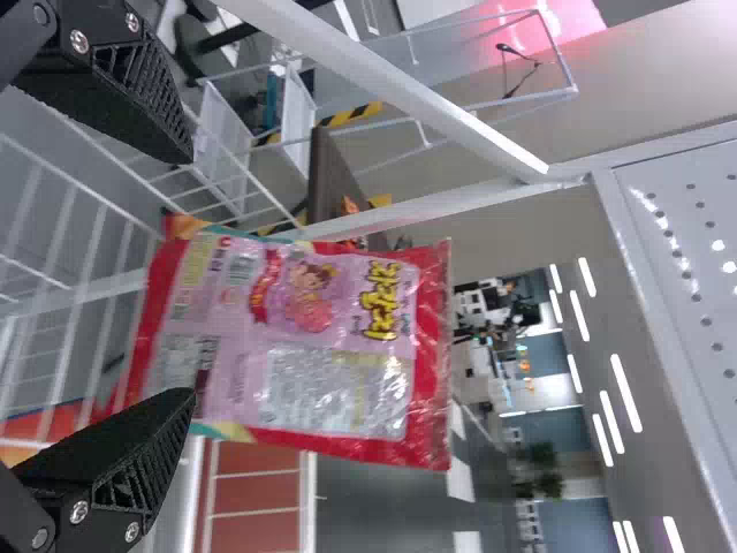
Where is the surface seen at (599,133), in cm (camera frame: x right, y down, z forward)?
(86.9, -54.4, 173.6)

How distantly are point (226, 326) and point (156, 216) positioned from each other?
1.637m

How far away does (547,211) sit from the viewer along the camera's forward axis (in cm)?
194.4

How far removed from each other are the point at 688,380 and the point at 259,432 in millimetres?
260

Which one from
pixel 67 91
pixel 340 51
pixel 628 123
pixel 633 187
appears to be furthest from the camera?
pixel 628 123

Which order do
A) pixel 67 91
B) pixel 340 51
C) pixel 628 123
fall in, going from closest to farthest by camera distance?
pixel 67 91 → pixel 340 51 → pixel 628 123

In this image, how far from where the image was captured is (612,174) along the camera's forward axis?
33.3 cm

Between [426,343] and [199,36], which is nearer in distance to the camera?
[426,343]

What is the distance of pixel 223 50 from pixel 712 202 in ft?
9.010

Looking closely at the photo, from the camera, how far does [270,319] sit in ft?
1.050

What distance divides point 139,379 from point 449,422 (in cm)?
21.2

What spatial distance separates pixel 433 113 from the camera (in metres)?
0.282

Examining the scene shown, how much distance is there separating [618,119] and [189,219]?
182.7 centimetres

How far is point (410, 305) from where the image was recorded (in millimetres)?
342

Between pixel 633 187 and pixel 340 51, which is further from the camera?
pixel 633 187

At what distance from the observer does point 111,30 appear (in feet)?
0.347

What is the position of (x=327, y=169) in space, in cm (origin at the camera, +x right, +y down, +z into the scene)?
(-14.3, -32.5, 141.8)

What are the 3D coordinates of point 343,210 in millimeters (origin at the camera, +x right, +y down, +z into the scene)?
(-94, -200, 1429)

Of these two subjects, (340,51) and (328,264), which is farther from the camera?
(328,264)

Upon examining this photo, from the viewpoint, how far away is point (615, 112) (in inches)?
68.62

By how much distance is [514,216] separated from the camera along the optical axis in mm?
1980

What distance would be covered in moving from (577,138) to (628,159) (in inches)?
63.50

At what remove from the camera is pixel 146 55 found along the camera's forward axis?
12.0 cm
